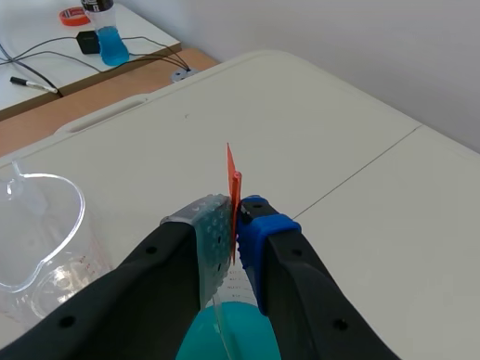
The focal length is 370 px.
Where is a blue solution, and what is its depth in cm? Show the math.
Location: (112, 50)
Endpoints: (100, 51), (122, 40)
Size in pixels = sqrt((122 - 100)^2 + (51 - 40)^2) = 25 px
Physical size ≈ 6.0 cm
Distance from the camera = focal length * physical size / size in pixels = 370 * 6.0 / 25 = 88.8 cm
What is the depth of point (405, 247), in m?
0.32
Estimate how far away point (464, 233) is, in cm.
32.8
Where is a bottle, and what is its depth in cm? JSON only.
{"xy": [96, 5], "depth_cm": 80.6}
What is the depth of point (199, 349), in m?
0.24
